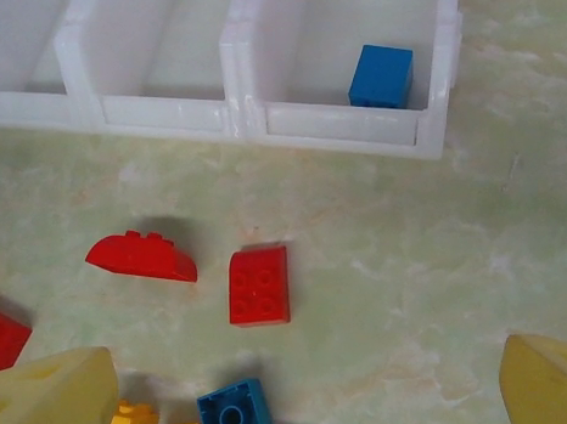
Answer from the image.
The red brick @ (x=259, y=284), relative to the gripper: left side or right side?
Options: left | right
left
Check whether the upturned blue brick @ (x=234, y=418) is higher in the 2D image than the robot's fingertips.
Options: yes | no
no
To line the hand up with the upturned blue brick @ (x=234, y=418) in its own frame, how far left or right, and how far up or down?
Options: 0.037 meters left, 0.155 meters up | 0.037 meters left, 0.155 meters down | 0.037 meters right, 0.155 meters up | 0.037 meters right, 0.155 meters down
0.037 meters left, 0.155 meters down
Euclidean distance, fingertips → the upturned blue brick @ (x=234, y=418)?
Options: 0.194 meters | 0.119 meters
0.194 meters
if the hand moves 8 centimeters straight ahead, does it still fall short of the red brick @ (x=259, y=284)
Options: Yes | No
Yes
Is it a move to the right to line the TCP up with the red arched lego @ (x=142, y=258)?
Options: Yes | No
No
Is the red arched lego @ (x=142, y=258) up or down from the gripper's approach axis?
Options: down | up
down
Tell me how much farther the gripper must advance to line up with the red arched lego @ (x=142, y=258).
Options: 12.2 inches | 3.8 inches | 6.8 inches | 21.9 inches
6.8 inches
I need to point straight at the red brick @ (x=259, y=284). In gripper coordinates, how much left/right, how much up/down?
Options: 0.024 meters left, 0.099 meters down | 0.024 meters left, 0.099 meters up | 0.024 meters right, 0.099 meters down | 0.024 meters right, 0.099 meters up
0.024 meters left, 0.099 meters down
